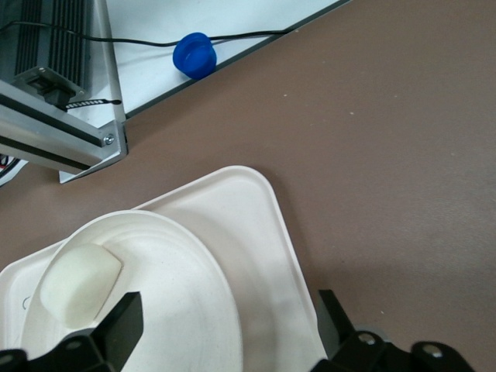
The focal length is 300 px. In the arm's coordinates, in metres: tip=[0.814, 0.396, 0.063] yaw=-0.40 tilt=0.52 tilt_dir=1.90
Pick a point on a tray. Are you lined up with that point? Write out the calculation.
Tray: pixel (228, 207)
Going straight down, the gripper lands at: (262, 289)
Gap right in the image: about -0.026 m
Gap up in the image: about 0.063 m
Image right, in the arm's axes = (cos(yaw), sin(yaw)) = (cos(-0.40), sin(-0.40)) = (0.921, -0.389)
Image up, in the arm's axes = (-sin(yaw), cos(yaw)) = (0.389, 0.921)
Move = gap right * image right + gap up * image up = -0.026 * (0.921, -0.389) + 0.063 * (0.389, 0.921) = (0.001, 0.068) m
New position = tip + move = (0.814, 0.396) + (0.001, 0.068) = (0.815, 0.464) m
Length of the move = sqrt(0.001^2 + 0.068^2) = 0.068 m
Lined up (within 0.02 m)? 0.068 >= 0.02, so no
